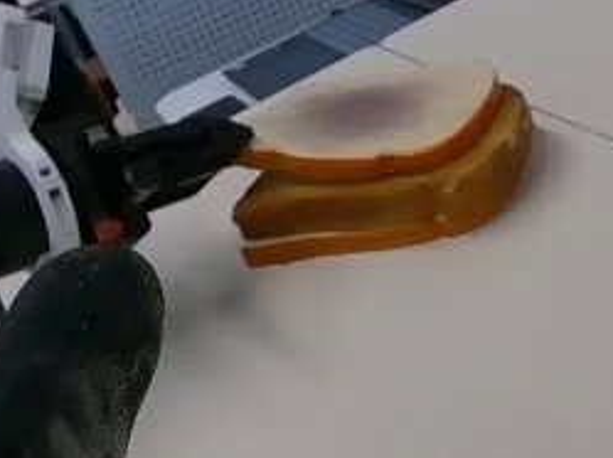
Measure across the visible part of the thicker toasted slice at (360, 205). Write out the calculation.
Real size ≈ 14.7 cm
Opposite edges: (244, 248), (531, 143)
Size in pixels = √((531 - 244)² + (248 - 143)²) = 306 px
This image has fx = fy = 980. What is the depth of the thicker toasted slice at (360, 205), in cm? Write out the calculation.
Distance = focal length × real size / size in pixels = 980 × 14.7 / 306 = 47.1 cm
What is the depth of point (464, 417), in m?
0.341
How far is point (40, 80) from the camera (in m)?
0.410
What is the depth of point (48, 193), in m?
0.391
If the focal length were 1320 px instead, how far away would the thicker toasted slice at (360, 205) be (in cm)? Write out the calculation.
Distance = focal length × real size / size in pixels = 1320 × 14.7 / 306 = 63.4 cm
